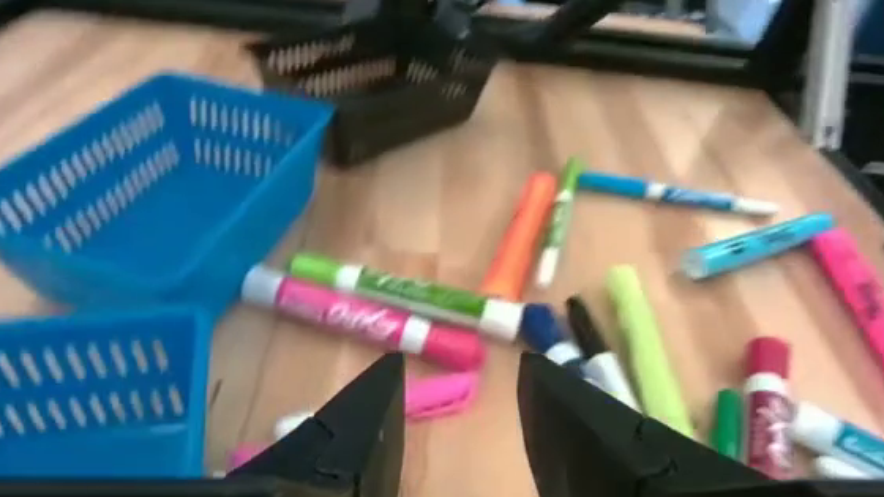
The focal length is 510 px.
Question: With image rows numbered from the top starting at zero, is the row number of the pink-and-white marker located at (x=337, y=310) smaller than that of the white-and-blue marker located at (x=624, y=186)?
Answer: no

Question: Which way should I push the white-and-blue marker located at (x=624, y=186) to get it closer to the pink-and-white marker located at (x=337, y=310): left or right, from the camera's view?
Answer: left

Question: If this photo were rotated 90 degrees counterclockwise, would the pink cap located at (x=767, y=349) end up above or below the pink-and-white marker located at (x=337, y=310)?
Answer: above

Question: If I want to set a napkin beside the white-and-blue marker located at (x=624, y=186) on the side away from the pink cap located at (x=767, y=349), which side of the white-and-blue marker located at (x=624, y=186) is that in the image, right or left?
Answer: left

